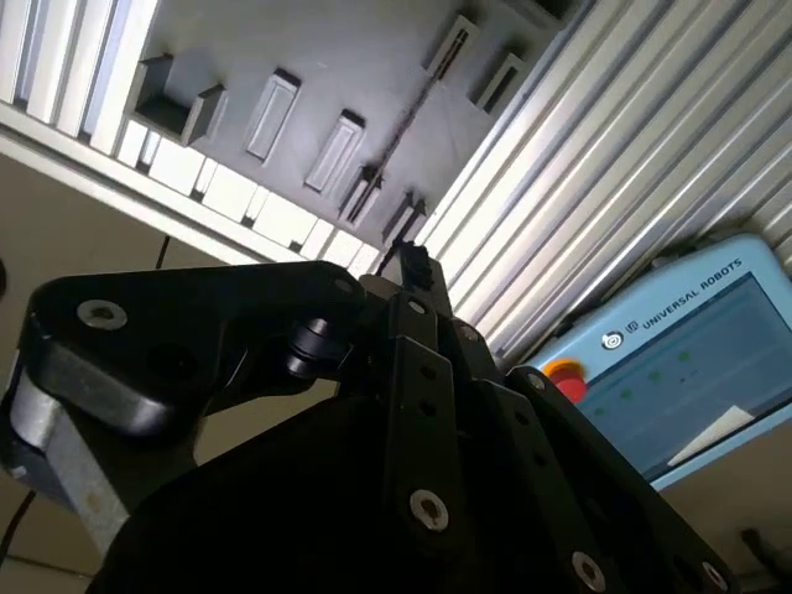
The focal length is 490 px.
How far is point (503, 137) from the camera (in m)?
0.333
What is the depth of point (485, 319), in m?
0.411
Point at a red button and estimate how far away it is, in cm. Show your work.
Pixel: (567, 378)
Edge pixels: (559, 368), (583, 396)
Apparent size = sqrt((583 - 559)**2 + (396 - 368)**2) = 37 px
Actual size ~ 2.8 cm
Distance from the camera = focal length * actual size / apparent size = 490 * 2.8 / 37 = 37.1 cm
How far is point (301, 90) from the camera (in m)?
0.308
